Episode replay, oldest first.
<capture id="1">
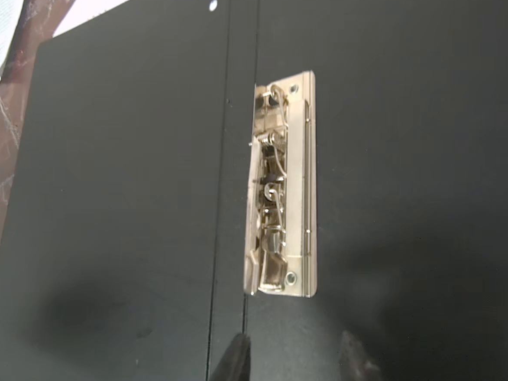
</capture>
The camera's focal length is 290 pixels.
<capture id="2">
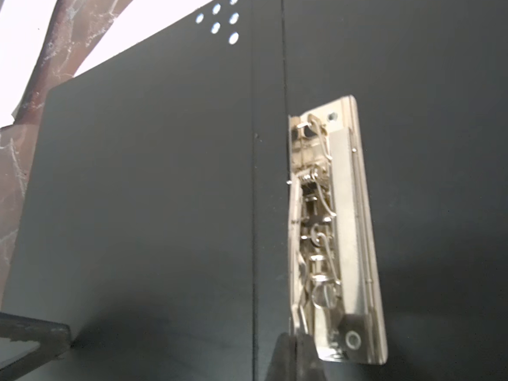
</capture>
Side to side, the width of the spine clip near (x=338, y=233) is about four centimetres.
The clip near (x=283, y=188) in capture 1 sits fourteen centimetres from the camera.
